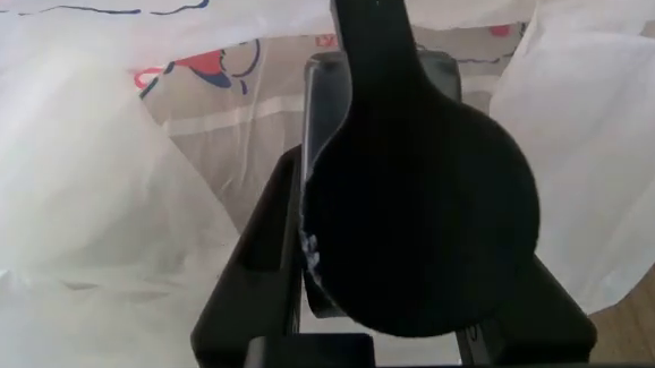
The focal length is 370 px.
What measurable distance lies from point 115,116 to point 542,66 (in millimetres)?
182

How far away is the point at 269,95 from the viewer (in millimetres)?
202

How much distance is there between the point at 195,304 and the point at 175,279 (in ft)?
0.047

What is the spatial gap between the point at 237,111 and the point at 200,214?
0.058 metres

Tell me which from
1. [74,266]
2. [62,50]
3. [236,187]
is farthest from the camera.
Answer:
[236,187]

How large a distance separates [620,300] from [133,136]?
0.788 feet

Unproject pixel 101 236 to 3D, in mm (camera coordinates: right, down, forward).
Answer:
(-99, 23, 162)

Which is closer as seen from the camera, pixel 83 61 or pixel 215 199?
pixel 83 61

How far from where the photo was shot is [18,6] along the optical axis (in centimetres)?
9.6

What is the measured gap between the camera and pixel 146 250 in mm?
166

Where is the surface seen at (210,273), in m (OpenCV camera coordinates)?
(-0.053, 0.041, 0.169)

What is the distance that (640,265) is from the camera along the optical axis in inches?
6.89

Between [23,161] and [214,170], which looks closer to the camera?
[23,161]

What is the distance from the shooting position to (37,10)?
0.324 ft

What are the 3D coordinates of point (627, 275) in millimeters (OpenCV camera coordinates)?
(144, 44, 175)

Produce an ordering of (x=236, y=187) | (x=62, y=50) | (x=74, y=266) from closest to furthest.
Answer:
(x=62, y=50) → (x=74, y=266) → (x=236, y=187)

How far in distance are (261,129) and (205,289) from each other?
0.086m

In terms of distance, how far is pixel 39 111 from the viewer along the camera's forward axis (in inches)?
5.14

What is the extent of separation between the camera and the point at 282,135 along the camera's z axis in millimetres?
207

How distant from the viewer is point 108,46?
0.412ft

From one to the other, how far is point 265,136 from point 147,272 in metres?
0.088

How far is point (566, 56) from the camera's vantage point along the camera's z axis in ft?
0.478

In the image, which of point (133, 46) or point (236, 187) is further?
point (236, 187)
